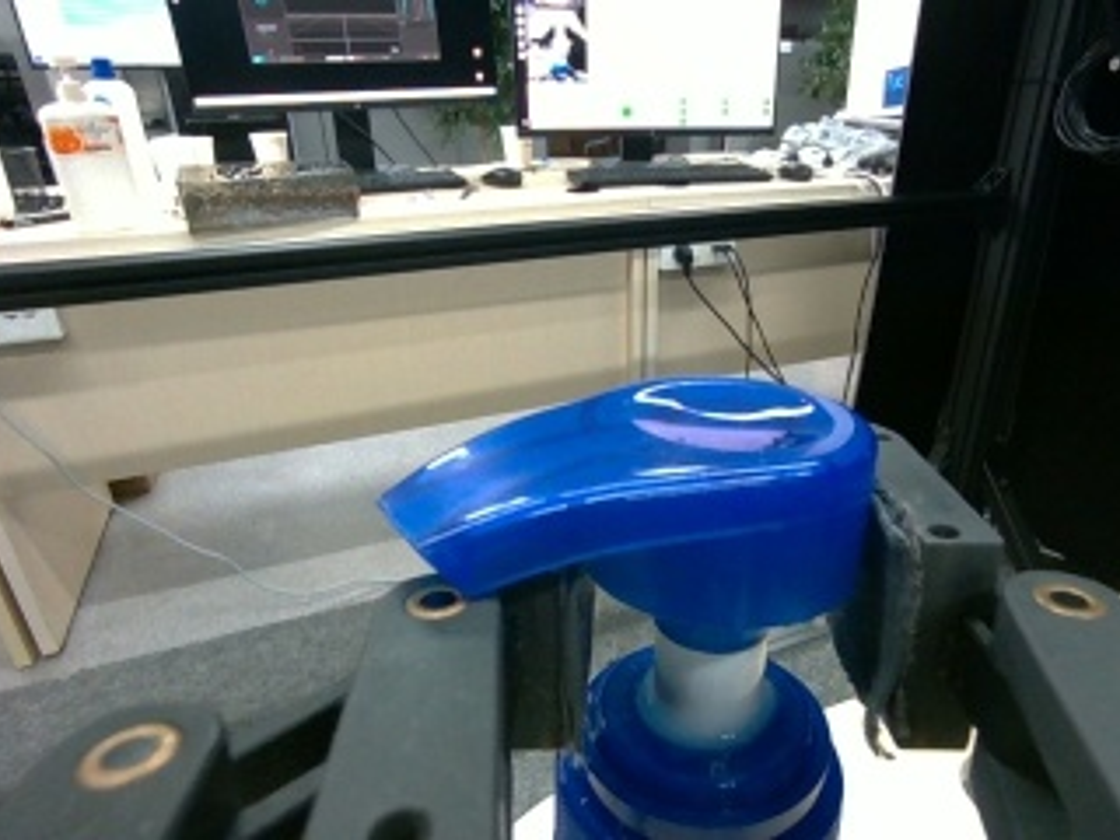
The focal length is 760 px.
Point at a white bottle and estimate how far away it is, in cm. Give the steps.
Position in the image: (78, 124)
Edge pixels: (61, 60), (109, 228)
Apparent size = sqrt((109 - 61)**2 + (228 - 60)**2) = 175 px
Actual size ~ 27.0 cm
Depth = focal length * actual size / apparent size = 760 * 27.0 / 175 = 117.3 cm
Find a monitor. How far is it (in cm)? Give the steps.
Position in the image: (635, 68)
Edge pixels: (516, 78), (775, 78)
Apparent size = 775 - 516 = 259 px
Actual size ~ 59.3 cm
Depth = focal length * actual size / apparent size = 760 * 59.3 / 259 = 174.0 cm
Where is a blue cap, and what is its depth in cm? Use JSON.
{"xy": [684, 481], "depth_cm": 7.4}
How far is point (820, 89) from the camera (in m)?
4.896
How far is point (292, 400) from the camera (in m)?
1.367
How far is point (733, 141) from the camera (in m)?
1.796
